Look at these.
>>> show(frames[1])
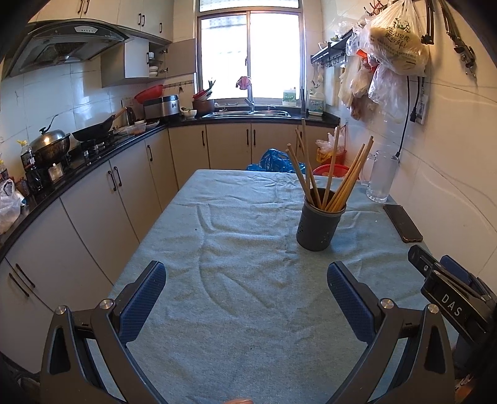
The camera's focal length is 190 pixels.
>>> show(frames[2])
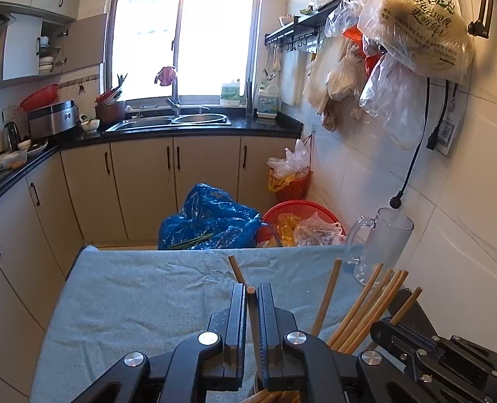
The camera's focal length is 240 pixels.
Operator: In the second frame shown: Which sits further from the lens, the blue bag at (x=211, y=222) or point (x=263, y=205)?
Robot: point (x=263, y=205)
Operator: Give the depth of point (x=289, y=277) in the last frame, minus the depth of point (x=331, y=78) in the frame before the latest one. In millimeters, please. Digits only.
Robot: -799
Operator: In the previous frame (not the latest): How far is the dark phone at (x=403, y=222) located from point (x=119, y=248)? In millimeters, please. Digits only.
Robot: 1374
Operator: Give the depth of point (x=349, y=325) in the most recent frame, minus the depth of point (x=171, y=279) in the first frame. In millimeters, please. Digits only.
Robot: -105
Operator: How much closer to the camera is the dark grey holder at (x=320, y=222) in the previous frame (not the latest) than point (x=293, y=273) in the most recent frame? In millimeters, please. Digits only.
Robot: 142
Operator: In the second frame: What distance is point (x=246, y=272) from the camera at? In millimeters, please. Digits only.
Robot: 450
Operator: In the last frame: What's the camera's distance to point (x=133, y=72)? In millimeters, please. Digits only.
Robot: 1524
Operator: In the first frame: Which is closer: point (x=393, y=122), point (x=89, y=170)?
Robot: point (x=393, y=122)
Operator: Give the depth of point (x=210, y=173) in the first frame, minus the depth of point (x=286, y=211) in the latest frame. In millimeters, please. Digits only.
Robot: -278
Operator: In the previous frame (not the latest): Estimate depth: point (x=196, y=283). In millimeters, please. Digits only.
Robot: 297
